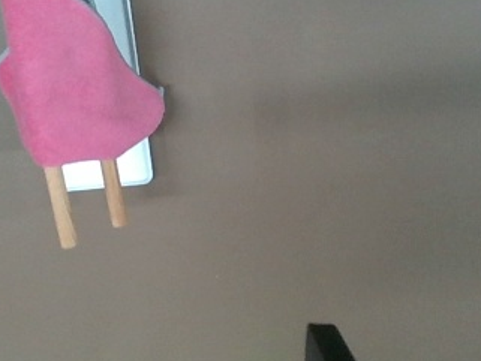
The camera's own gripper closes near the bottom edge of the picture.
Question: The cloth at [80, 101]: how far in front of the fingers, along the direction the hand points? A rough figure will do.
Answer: That'd be 30 cm.

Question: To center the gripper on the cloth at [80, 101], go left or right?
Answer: I'm going with left.

